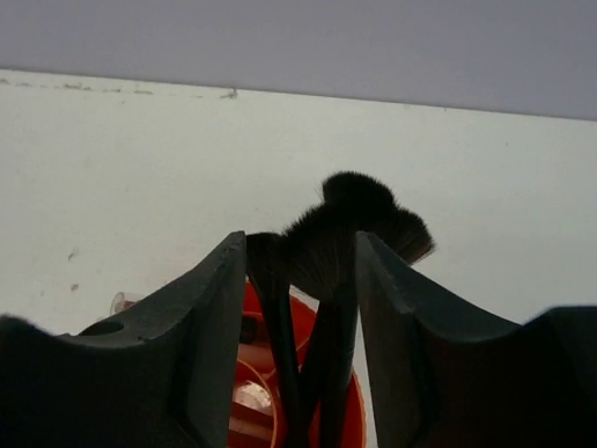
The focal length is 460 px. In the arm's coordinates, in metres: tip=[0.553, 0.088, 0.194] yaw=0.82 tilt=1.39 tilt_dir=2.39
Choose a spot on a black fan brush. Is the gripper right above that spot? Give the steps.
Black fan brush: pixel (316, 257)
Going straight down, the gripper lands at: (302, 355)
Gap right in the picture ≈ 0.007 m
Gap up in the picture ≈ 0.010 m
Picture right, in the arm's axes = (cos(yaw), sin(yaw)) = (cos(0.82), sin(0.82)) = (0.682, 0.731)
Picture up, in the arm's axes = (-sin(yaw), cos(yaw)) = (-0.731, 0.682)
Move = gap right × picture right + gap up × picture up = 0.007 × (0.682, 0.731) + 0.010 × (-0.731, 0.682) = (-0.003, 0.012) m
New position = tip + move = (0.553, 0.088) + (-0.003, 0.012) = (0.550, 0.100) m
Length of the move = √((-0.003)² + 0.012²) = 0.012 m
Lined up (within 0.02 m)? 0.012 < 0.02, so yes
